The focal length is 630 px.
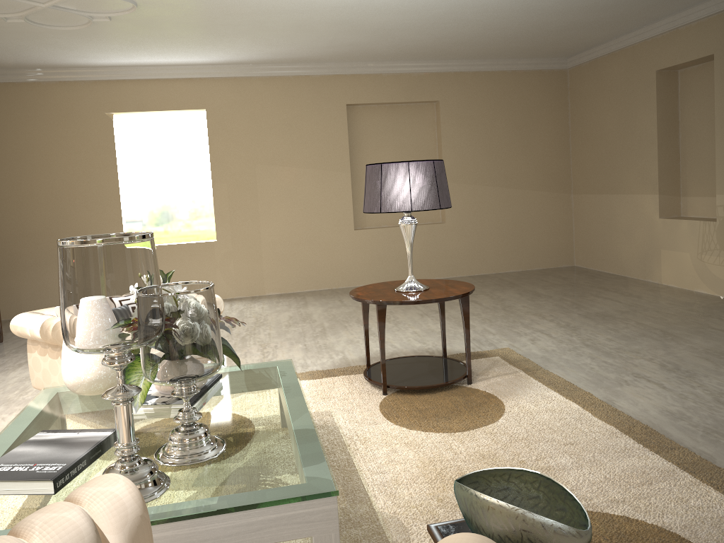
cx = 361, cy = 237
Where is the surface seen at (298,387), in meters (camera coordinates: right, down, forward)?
(-0.61, 1.45, 6.04)

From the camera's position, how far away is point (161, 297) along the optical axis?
164cm

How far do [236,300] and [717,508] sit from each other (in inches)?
196

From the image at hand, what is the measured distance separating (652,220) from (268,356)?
12.7 feet

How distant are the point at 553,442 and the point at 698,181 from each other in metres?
3.99

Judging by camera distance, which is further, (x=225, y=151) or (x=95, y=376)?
(x=225, y=151)

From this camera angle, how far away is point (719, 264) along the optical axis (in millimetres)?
5075

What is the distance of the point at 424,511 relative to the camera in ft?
6.67

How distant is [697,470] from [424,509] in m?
0.99

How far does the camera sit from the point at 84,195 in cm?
614

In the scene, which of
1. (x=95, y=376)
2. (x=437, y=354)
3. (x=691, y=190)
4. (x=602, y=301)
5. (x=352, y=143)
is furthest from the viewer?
(x=352, y=143)

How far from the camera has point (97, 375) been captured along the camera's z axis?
244cm

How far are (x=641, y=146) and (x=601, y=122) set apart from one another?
0.71 metres

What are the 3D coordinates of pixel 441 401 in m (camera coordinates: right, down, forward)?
(0.38, 0.79, 3.02)

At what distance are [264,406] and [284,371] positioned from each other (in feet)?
1.56

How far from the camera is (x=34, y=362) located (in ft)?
10.3

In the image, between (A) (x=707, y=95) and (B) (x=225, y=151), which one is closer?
(A) (x=707, y=95)

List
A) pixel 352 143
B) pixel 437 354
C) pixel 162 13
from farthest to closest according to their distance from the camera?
pixel 352 143
pixel 162 13
pixel 437 354

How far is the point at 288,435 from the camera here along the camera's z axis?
20.1 ft

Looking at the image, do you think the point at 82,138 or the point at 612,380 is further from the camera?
the point at 82,138

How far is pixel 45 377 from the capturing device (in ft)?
10.1

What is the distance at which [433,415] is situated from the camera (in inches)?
113

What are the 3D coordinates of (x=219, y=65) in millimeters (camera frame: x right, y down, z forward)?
(-1429, -1730, 6279)
